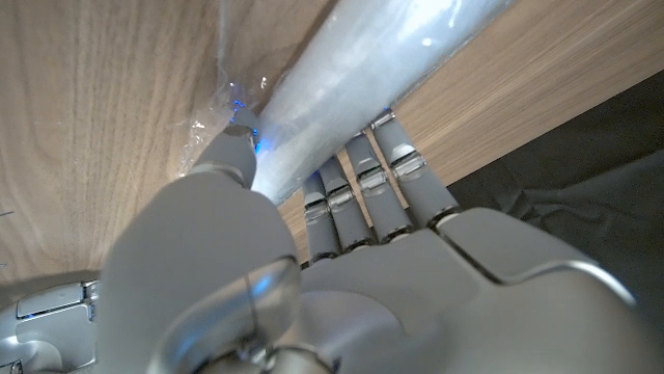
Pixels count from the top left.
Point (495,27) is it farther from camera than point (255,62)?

Yes.

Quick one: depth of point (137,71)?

10.9 cm.

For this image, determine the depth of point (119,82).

11.1 cm.

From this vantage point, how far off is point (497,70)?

17.6 cm.

